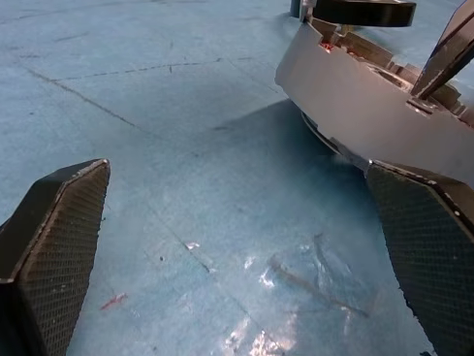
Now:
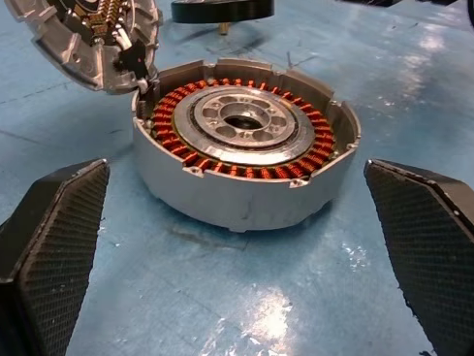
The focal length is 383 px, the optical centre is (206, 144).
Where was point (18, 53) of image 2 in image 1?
[126, 25]
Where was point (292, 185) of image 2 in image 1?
hidden
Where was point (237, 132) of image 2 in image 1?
hidden
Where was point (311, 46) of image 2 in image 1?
hidden
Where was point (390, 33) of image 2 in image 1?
out of view
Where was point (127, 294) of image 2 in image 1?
[217, 339]
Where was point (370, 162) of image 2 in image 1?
on the gripper
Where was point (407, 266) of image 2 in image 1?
on the gripper
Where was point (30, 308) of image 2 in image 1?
on the gripper
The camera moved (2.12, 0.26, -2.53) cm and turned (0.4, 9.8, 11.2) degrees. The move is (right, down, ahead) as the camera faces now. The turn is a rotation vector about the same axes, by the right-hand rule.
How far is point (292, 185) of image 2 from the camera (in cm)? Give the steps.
In image 1: hidden, so can't triangulate
Depth ≈ 12.4 cm
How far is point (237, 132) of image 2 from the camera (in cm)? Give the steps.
In image 1: hidden, so can't triangulate
Depth ≈ 14.9 cm
